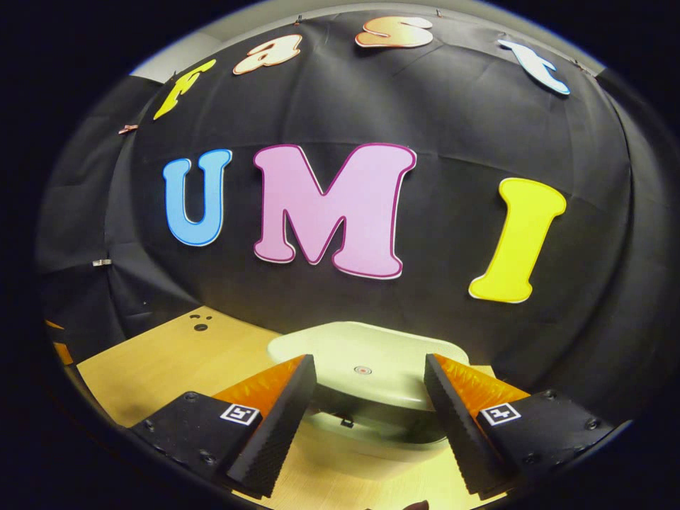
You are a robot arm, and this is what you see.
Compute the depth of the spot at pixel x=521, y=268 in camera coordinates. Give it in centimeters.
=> 34.8
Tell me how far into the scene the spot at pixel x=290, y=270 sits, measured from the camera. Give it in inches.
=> 20.7
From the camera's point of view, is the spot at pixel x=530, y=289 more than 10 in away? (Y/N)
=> Y
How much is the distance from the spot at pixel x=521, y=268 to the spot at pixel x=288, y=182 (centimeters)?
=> 52.5
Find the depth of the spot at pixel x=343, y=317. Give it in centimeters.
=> 52.9
